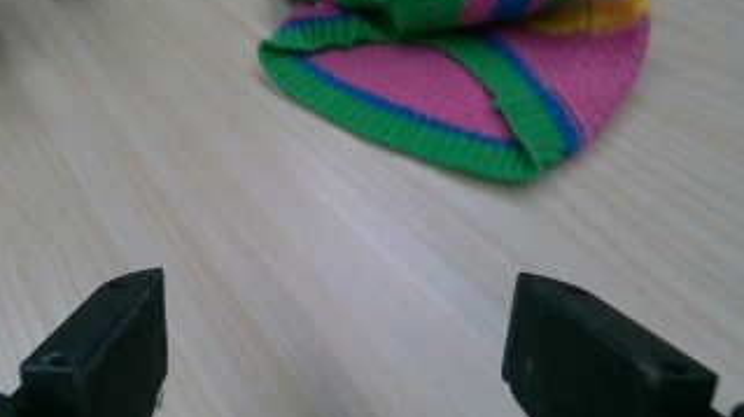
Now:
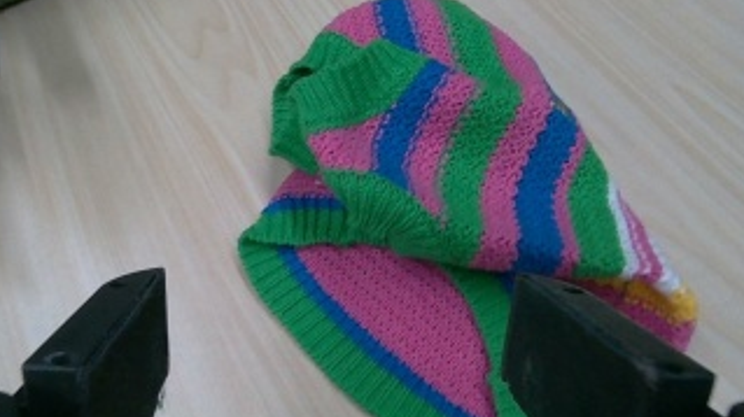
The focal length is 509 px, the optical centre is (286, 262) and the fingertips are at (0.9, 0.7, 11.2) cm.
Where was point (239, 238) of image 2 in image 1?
[256, 52]
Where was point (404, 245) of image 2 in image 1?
[405, 13]
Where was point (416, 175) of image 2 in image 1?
out of view
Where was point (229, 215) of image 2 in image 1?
[243, 48]
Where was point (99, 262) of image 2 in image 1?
[128, 96]
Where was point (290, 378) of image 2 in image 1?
[320, 141]
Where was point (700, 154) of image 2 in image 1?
out of view
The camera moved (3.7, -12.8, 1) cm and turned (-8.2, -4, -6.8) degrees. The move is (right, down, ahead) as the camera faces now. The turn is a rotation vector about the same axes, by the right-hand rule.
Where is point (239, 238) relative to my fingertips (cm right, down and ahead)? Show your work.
Match in image 1: (256, 52)
Lens distortion: small
Without the rotation = (256, 52) rotated by (8.2, 4, 6.8) degrees = (322, -39)
Shift in y = -39 - 238 = -277 px
Pixels from centre = -39 - 262 = -301 px
Depth = (focal length * move down - pixels from centre * move ahead) / shift = (509 * (-12.8) - (-301) * 1) / (-277) = (-6515.2 - (-301)) / (-277) = -6214.2 / (-277) = 22.4 cm
Right of the camera = (x - centre x) * depth / focal length = (239 - 286) * 22.4 / 509 = -2.1 cm
Down from the camera = (y - centre y) * depth / focal length = (238 - 262) * 22.4 / 509 = -1.1 cm
From the fingertips = (right, down, depth) - fingertips = (-2.1, -1.1, 22.4) - (0.9, 0.7, 11.2) = (-3.0, -1.8, 11.2) cm
Between the fingers? no
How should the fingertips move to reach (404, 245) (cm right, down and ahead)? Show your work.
Match in image 1: (405, 13)
Lens distortion: small
Without the rotation = (405, 13) rotated by (8.2, 4, 6.8) degrees = (492, -71)
Shift in y = -71 - 245 = -316 px
Pixels from centre = -71 - 262 = -333 px
Depth = (focal length * move down - pixels from centre * move ahead) / shift = (509 * (-12.8) - (-333) * 1) / (-316) = (-6515.2 - (-333)) / (-316) = -6182.2 / (-316) = 19.6 cm
Right of the camera = (x - centre x) * depth / focal length = (404 - 286) * 19.6 / 509 = 4.5 cm
Down from the camera = (y - centre y) * depth / focal length = (245 - 262) * 19.6 / 509 = -0.7 cm
From the fingertips = (right, down, depth) - fingertips = (4.5, -0.7, 19.6) - (0.9, 0.7, 11.2) = (3.6, -1.4, 8.4) cm
Between the fingers? no
